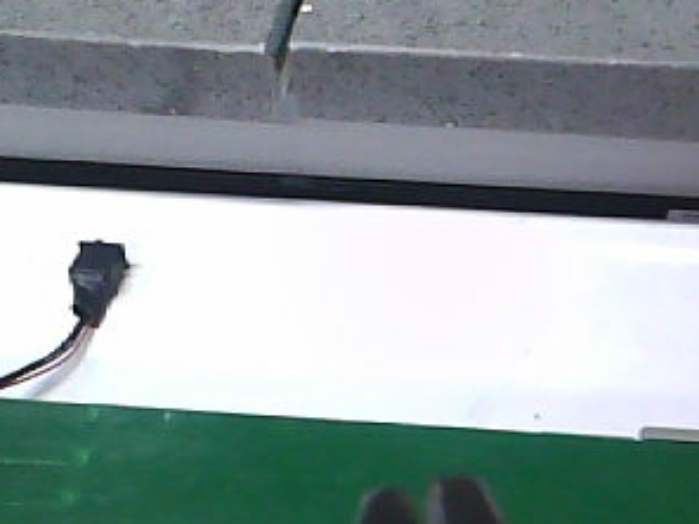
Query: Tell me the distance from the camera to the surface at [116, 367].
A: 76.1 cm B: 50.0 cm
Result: B
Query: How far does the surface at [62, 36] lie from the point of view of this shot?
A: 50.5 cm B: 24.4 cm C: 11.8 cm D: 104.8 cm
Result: A
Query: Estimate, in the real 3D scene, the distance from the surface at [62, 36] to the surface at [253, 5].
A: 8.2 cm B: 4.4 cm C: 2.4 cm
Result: A
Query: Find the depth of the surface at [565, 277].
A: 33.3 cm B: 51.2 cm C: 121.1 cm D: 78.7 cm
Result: B
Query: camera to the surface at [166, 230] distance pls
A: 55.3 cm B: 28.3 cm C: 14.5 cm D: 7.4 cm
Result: A
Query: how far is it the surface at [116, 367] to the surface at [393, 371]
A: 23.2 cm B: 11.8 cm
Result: B
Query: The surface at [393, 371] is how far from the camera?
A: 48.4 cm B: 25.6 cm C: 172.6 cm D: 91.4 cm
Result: A
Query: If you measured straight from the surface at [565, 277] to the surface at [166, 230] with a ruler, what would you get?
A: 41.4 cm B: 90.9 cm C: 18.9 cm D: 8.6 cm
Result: C
